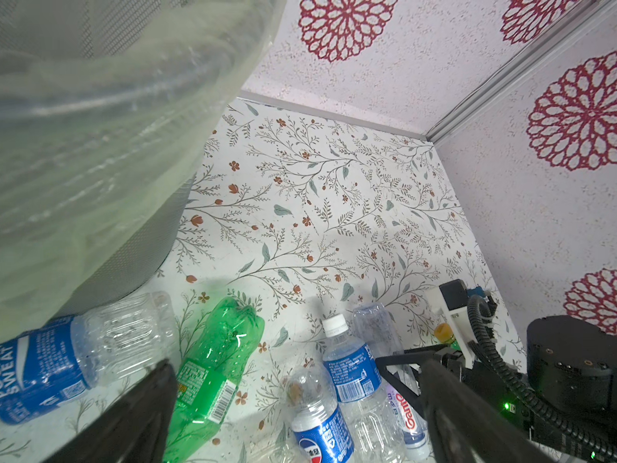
Depth comparison of the spot at (88, 316) and the spot at (366, 258): the farther is the spot at (366, 258).
Measured from the camera, the spot at (96, 438) is 2.4 inches away.
Between the spot at (189, 223) and the spot at (139, 383), the one more in the foreground is the spot at (139, 383).
distance from the spot at (533, 378) to the spot at (605, 291) is roughly 18.9 inches
The direct distance between the spot at (139, 383) and the spot at (189, 223) works out to 11.1 inches.
Along the camera's viewing axis, the spot at (533, 378) is 8.9 inches out.
